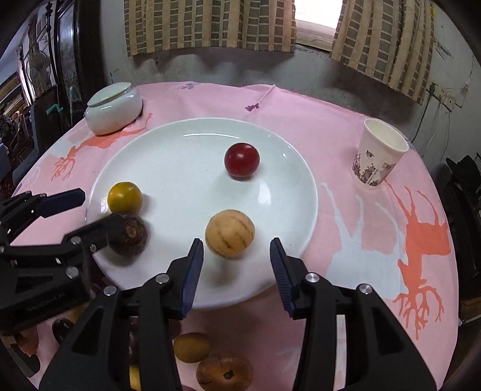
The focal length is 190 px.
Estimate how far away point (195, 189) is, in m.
0.211
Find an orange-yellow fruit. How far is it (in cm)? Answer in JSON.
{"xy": [124, 197], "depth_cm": 15.7}
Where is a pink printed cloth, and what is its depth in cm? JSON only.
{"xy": [376, 225], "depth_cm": 17.8}
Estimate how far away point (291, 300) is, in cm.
6.6
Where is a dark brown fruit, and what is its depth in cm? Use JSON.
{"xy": [132, 231], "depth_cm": 14.5}
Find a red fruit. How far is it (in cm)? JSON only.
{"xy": [241, 161], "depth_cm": 19.9}
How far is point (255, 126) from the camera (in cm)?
24.8
